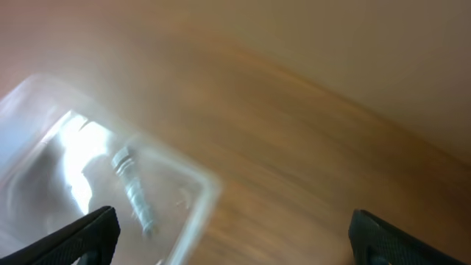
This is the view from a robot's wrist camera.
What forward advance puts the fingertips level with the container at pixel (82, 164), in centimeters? Around 26.6 centimeters to go.
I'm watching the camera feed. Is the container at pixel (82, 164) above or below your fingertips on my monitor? In the photo, the container at pixel (82, 164) is above the fingertips.
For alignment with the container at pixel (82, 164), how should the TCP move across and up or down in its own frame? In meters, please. Move 0.255 meters left and 0.144 meters down.
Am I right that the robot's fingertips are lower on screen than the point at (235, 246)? No.
